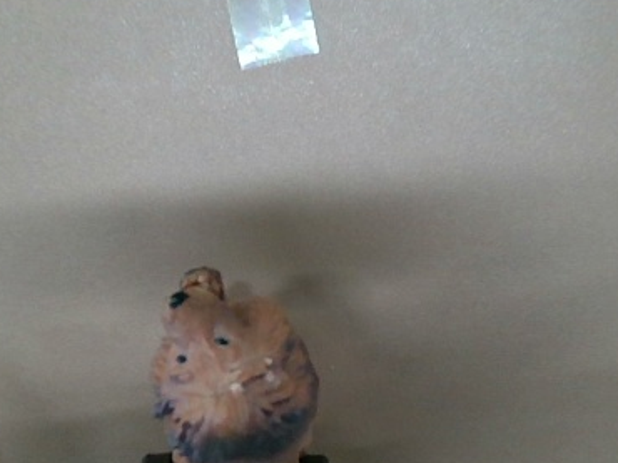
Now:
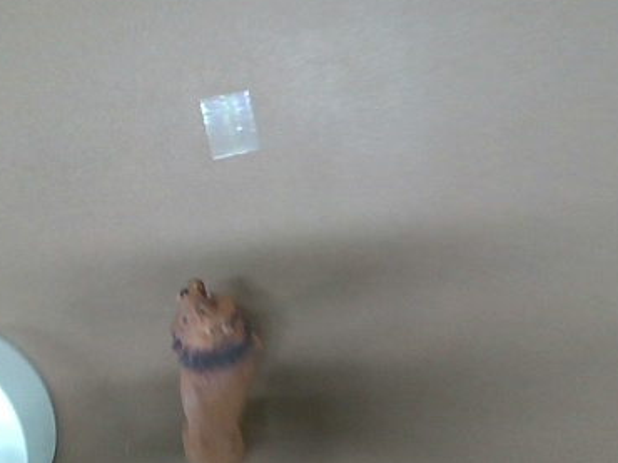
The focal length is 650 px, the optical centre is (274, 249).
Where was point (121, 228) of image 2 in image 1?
[90, 183]
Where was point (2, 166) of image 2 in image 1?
out of view
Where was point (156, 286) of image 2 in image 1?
[148, 278]
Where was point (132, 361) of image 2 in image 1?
[111, 395]
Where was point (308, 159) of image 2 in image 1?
[398, 70]
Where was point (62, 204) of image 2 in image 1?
out of view
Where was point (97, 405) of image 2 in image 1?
[57, 462]
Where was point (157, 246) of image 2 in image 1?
[150, 213]
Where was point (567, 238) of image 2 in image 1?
out of view
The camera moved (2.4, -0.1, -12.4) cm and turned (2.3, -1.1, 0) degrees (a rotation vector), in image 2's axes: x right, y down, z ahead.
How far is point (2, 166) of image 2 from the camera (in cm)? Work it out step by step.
Match in image 1: out of view, so can't triangulate
Depth ≈ 32.4 cm
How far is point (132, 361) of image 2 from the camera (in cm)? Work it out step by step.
Match in image 1: (111, 395)
Lens distortion: small
With the camera's turn undone = (111, 395) rotated by (-2.3, 1.1, 0) degrees = (123, 422)
Parallax in y = 422 − 361 = 61 px
Pixels from centre = 422 − 249 = 173 px
Depth = (focal length × move down − pixels from centre × move ahead) / parallax = (650 × (-0.1) − 173 × (-12.4)) / 61 = (-65 − (-2145.2)) / 61 = 2080.2 / 61 = 34.1 cm
